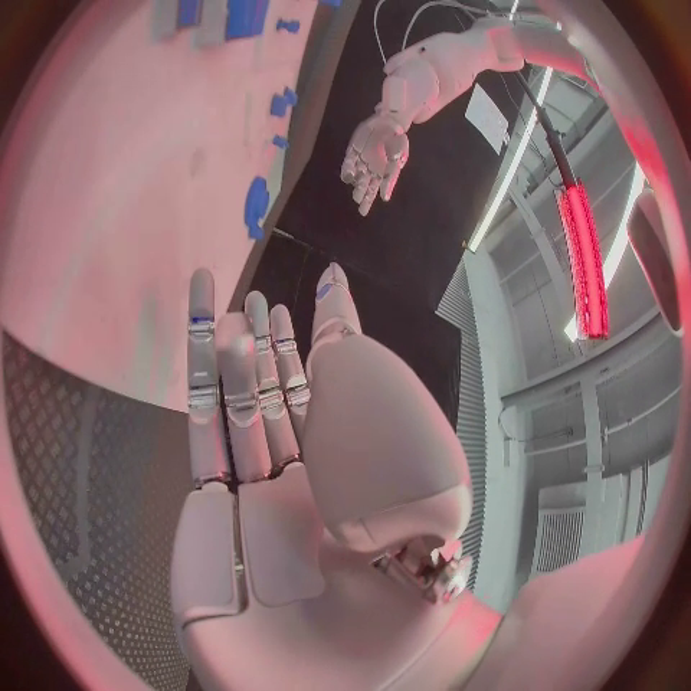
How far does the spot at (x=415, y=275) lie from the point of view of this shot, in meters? The spot at (x=415, y=275) sits about 1.124 m away.
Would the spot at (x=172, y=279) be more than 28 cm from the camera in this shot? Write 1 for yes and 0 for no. 0
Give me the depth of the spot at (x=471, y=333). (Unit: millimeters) It's 1649 mm away.
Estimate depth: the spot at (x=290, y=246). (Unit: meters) I'd say 0.919 m.
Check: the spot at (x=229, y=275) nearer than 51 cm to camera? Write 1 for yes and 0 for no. 1
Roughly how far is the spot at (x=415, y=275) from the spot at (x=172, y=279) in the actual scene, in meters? About 1.214 m, straight-line.
